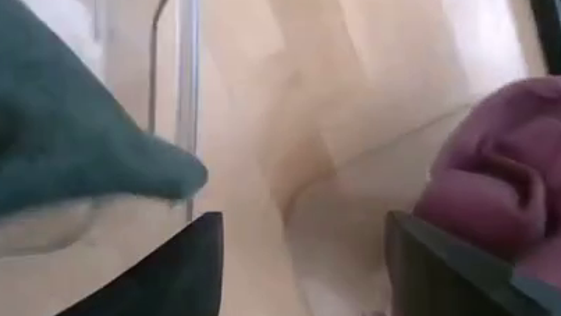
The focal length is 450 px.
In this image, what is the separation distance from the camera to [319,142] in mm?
288

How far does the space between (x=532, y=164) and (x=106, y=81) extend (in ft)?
0.656

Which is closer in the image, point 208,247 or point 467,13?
point 208,247

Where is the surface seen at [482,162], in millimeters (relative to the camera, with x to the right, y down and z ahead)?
(85, 2, 193)

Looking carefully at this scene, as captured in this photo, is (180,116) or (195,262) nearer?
(195,262)

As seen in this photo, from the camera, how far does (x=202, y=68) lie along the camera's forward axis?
248 millimetres

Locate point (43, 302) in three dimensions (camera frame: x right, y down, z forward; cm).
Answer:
(-11.5, 7.0, 21.5)

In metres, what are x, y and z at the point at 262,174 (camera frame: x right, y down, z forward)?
(-0.011, 0.010, 0.270)

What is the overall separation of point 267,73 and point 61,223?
13.8cm

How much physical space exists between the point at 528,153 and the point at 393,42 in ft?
0.468

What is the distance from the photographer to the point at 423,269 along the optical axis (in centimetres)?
9.1

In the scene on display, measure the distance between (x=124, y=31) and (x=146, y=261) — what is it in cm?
18.1

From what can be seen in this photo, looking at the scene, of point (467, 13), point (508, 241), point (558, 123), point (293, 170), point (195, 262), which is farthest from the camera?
point (467, 13)

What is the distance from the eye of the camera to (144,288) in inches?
2.63

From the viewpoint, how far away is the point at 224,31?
0.252 m

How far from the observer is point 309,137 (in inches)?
11.19

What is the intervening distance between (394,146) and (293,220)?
3.64 inches

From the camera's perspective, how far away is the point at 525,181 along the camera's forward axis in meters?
0.183

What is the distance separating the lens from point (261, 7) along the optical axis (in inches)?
10.33

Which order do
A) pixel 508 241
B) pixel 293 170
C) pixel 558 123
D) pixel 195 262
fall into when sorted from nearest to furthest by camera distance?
pixel 195 262, pixel 508 241, pixel 558 123, pixel 293 170

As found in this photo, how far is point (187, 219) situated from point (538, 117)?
182 millimetres

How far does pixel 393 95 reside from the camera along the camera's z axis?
1.035ft

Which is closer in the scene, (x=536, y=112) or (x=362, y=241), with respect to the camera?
(x=536, y=112)
